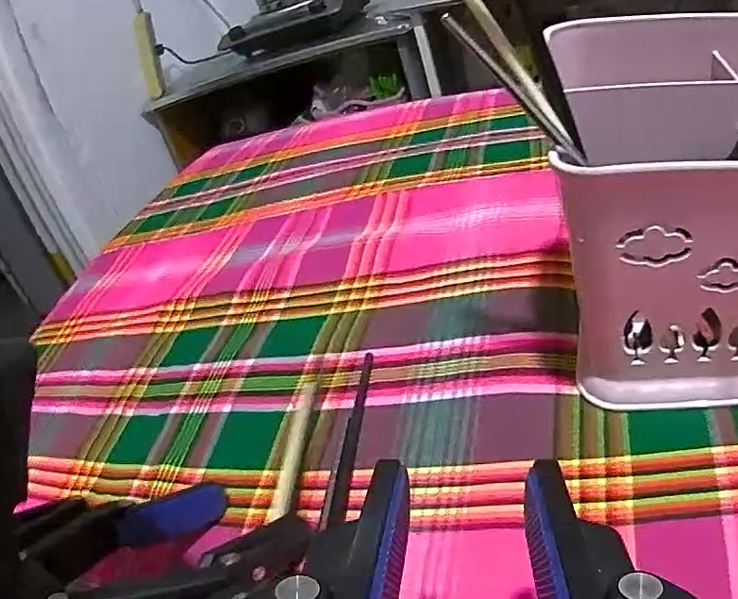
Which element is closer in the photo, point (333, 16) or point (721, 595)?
point (721, 595)

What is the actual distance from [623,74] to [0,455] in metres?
0.267

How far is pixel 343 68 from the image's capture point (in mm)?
1324

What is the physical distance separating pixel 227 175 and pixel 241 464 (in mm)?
424

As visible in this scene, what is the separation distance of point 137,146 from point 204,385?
1277 millimetres

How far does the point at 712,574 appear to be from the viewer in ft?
0.508

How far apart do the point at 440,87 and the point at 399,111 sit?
716 mm

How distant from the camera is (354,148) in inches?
22.37

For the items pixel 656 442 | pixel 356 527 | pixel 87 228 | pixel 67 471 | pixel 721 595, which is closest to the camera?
pixel 356 527

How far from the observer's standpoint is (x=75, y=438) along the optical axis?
338 mm

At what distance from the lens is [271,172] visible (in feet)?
1.927

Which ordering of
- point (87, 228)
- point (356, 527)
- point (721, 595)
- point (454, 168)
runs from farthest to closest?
1. point (87, 228)
2. point (454, 168)
3. point (721, 595)
4. point (356, 527)

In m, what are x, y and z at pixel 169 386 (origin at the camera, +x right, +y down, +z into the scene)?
(-0.126, 0.052, 0.346)

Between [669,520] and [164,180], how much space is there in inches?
61.00

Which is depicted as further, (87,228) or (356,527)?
(87,228)

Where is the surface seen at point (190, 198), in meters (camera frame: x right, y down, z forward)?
(-0.197, -0.110, 0.609)

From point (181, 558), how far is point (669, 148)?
0.272 meters

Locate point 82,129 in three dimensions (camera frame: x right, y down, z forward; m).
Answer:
(-0.709, -0.414, 1.254)

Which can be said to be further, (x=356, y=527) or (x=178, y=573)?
(x=178, y=573)

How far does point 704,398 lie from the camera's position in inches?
8.22

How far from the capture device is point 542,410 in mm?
238

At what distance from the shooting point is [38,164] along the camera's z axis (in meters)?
1.206

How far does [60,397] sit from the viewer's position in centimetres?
38.0
